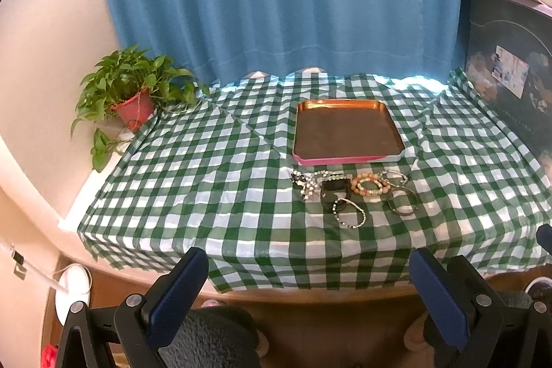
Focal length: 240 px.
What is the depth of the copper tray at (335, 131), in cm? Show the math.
True span ≈ 26.3 cm
Opposite edges: (295, 132), (397, 130)
Span in the image = √((397 - 295)² + (132 - 130)²) = 102 px
Depth = focal length · true span / span in the image = 240 · 26.3 / 102 = 61.9 cm
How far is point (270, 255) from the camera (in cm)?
37.5
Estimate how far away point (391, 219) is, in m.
0.40
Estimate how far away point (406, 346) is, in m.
0.59
